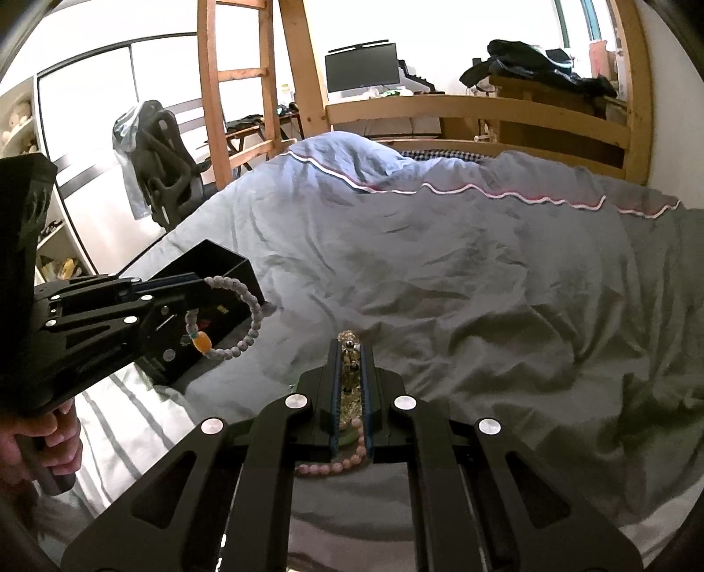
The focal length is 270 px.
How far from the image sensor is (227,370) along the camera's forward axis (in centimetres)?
24.7

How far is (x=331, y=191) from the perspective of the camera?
0.49 metres

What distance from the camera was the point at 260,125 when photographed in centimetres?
151.5

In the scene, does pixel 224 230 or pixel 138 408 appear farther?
pixel 224 230

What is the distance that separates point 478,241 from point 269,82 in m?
0.83

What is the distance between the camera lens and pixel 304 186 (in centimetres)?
48.4

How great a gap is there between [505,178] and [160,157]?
59.31 inches

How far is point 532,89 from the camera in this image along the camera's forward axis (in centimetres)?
51.1

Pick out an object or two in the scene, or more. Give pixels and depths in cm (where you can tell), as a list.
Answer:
- office chair (154, 154): 101.7 cm
- open black box (219, 263): 34.7 cm
- clear yellowish crystal bracelet (349, 374)

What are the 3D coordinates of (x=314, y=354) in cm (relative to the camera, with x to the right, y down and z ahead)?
(-3.5, 6.6, 24.9)

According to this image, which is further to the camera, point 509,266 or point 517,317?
point 509,266

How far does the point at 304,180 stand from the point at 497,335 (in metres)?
0.43

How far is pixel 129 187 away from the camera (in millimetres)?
975

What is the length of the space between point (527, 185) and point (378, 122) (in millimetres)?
1687

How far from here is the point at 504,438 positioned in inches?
2.16

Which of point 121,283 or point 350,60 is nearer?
point 121,283

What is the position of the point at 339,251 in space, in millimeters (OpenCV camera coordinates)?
(-16, -43, 359)

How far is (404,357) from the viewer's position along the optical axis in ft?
0.74
